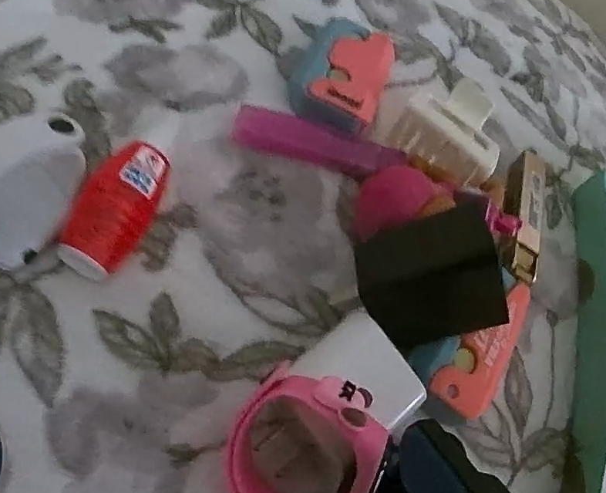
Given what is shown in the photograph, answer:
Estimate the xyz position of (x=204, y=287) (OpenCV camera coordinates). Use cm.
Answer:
(-3.7, 1.6, 17.7)

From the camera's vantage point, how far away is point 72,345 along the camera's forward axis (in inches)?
6.03

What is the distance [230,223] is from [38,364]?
0.093 m

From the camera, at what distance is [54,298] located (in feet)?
0.517

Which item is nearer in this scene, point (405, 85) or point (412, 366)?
point (412, 366)

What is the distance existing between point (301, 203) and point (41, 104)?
0.128 m

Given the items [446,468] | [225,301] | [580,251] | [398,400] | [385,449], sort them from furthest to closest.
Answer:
[580,251] > [225,301] > [398,400] > [385,449] > [446,468]

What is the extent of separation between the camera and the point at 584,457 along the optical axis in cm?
18.3

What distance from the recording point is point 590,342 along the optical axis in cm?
21.4

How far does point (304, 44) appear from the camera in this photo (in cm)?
24.8

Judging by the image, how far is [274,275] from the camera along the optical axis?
0.616ft

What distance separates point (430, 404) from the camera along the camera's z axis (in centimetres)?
17.6

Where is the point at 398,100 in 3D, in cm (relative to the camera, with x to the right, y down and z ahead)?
(5.5, -7.9, 25.0)

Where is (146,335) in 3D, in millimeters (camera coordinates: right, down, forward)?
(-56, 32, 163)

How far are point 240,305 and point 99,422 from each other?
6.9 centimetres

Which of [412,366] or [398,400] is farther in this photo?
[412,366]

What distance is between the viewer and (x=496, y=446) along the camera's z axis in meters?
0.190

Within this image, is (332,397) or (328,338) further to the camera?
(328,338)

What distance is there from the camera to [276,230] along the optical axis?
7.71 inches

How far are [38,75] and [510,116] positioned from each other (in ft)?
0.894

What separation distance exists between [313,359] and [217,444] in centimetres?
4.6

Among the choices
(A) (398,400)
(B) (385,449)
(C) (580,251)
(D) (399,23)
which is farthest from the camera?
(D) (399,23)

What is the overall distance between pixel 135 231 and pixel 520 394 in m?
0.188
